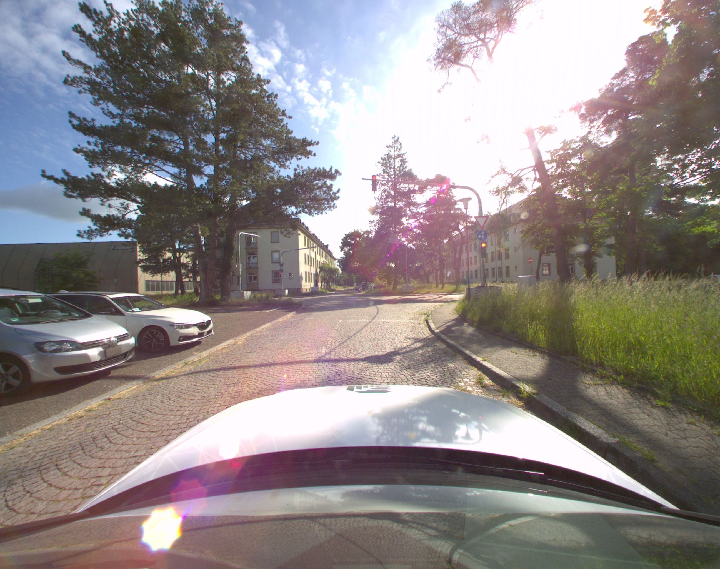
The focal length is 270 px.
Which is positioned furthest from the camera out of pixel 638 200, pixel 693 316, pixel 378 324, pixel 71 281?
pixel 71 281

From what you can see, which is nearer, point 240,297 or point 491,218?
point 491,218

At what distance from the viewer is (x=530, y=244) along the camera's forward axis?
50.2 feet

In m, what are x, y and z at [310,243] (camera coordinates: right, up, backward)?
(-11.73, 8.30, -57.49)

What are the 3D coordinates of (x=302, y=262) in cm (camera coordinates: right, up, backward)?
(-1157, 381, -5022)

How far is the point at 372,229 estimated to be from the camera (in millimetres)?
44506

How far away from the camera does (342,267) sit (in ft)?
185

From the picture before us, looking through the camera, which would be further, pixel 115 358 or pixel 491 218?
pixel 491 218

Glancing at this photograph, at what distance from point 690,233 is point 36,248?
82.4 metres

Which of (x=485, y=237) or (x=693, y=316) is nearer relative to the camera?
(x=693, y=316)

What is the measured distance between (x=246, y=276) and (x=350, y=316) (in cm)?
4033

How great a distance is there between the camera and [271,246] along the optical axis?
47509mm

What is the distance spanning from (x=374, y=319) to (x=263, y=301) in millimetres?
13783

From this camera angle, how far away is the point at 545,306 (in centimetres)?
643

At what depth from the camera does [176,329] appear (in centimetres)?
660

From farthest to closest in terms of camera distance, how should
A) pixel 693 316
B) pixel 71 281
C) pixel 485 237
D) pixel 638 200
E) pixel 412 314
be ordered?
pixel 71 281 → pixel 638 200 → pixel 485 237 → pixel 412 314 → pixel 693 316

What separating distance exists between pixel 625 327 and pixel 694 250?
105 m

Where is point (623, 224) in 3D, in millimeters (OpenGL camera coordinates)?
(20543, 4628, -21428)

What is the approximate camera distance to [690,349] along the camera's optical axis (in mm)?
3328

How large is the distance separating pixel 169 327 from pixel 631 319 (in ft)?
31.1

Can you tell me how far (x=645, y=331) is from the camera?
4.10 m

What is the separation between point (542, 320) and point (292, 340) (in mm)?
6295

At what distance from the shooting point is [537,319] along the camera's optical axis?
611 centimetres
